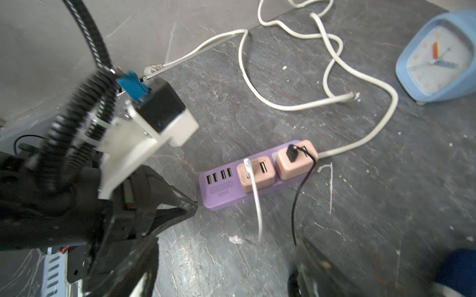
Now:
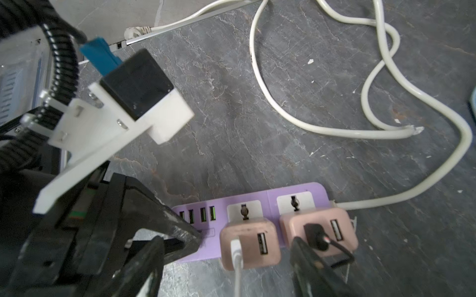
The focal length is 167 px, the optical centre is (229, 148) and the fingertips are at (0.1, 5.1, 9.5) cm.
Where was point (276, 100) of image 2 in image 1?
[264, 97]
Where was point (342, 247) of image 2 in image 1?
[311, 155]
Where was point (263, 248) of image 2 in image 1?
[264, 169]
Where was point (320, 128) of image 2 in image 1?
[295, 106]
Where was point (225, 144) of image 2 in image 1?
[232, 132]
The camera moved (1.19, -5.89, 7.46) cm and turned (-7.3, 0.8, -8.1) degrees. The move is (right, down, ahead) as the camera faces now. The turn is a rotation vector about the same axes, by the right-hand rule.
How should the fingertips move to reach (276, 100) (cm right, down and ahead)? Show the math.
In image 1: (264, 97)
Lens distortion: small
With the camera's turn undone = (264, 97) rotated by (7.3, -0.8, 8.1) degrees = (272, 79)
Shift in y = 79 - 100 = -21 px
Pixels from centre = 79 - 148 = -69 px
Depth = (focal length * move down - pixels from centre * move ahead) / shift = (167 * (-5.89) - (-69) * 7.46) / (-21) = (-983.63 - (-514.74)) / (-21) = -468.89 / (-21) = 22.3 cm
Right of the camera: about 6.3 cm
Down from the camera: about -6.0 cm
From the fingertips = (right, down, depth) - fingertips = (6.3, -6.0, 22.3) - (0.1, 5.1, 9.5) = (6.2, -11.1, 12.8) cm
Would closing now pinch that exact spot? no
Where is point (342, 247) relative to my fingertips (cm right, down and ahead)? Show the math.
In image 1: (311, 155)
Lens distortion: small
With the camera's turn undone = (311, 155) rotated by (7.3, -0.8, 8.1) degrees = (308, 145)
Shift in y = 145 - 247 = -102 px
Pixels from centre = 145 - 148 = -3 px
Depth = (focal length * move down - pixels from centre * move ahead) / shift = (167 * (-5.89) - (-3) * 7.46) / (-102) = (-983.63 - (-22.38)) / (-102) = -961.25 / (-102) = 9.4 cm
Right of the camera: about 6.5 cm
Down from the camera: about 5.2 cm
From the fingertips = (right, down, depth) - fingertips = (6.5, 5.2, 9.4) - (0.1, 5.1, 9.5) = (6.4, 0.1, -0.1) cm
Would closing now pinch that exact spot? no
